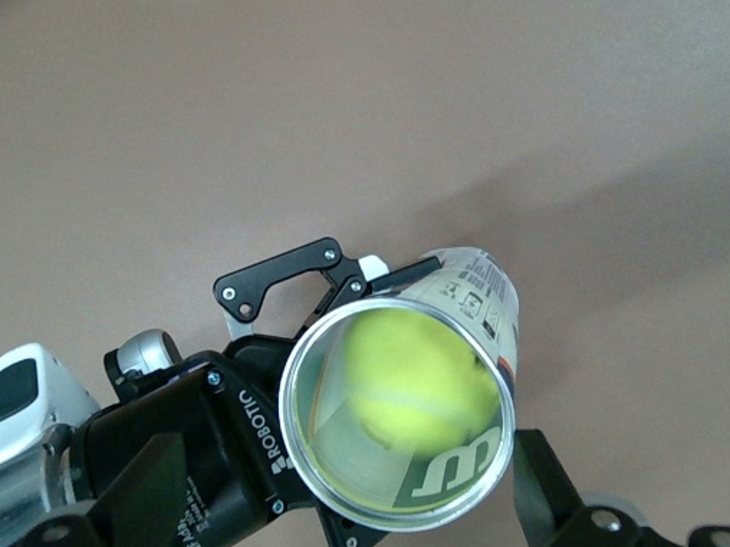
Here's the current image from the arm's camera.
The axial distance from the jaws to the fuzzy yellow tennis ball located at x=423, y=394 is 3.6 cm.
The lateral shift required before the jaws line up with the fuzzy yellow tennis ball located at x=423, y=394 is 2.4 cm to the right.
